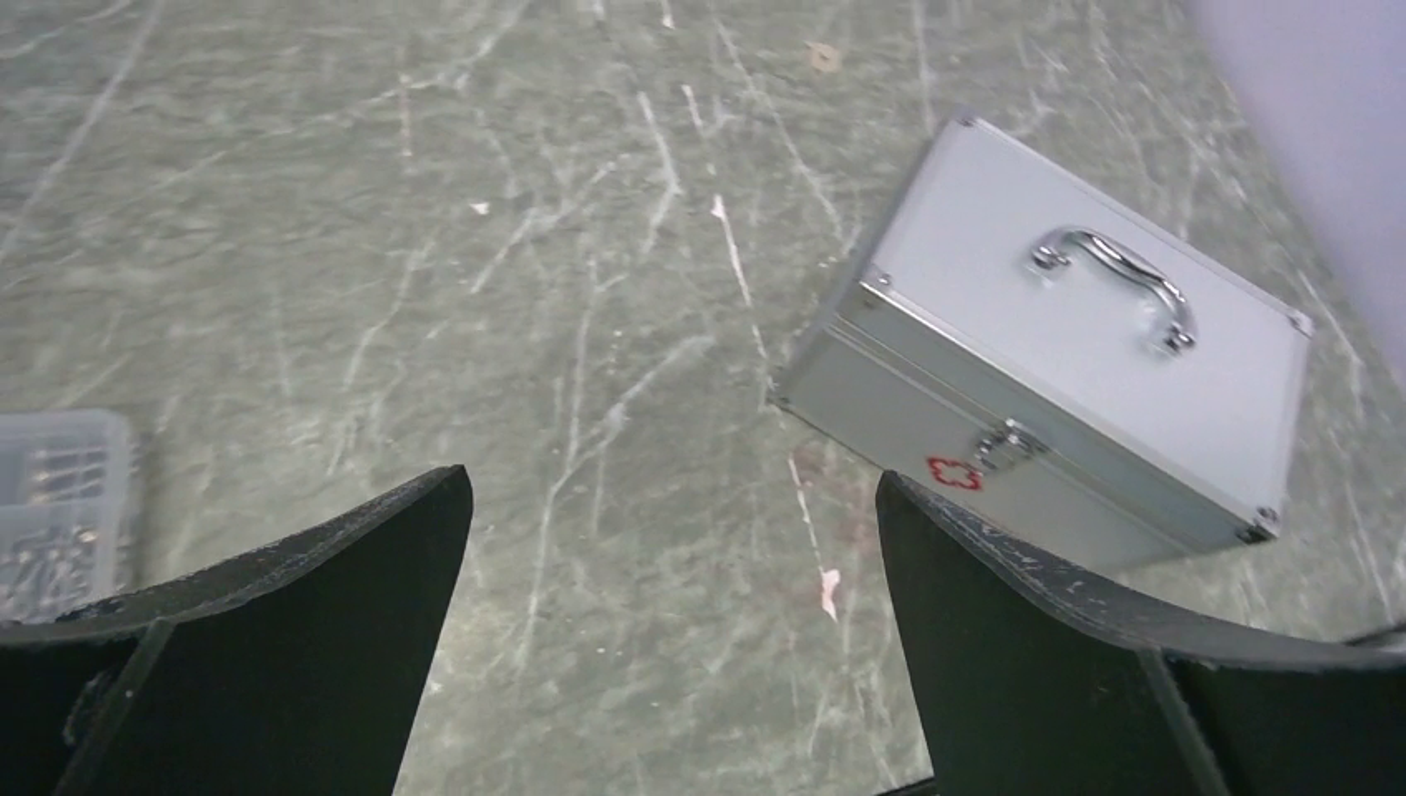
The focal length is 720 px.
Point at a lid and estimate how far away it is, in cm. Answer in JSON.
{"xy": [1052, 281], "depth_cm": 39.1}
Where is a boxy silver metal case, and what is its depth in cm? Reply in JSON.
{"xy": [1042, 360], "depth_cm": 36.9}
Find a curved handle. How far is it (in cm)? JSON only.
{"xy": [1115, 256], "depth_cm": 39.9}
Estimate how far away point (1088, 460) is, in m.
0.38
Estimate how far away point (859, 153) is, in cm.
60.9
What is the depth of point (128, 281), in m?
0.44
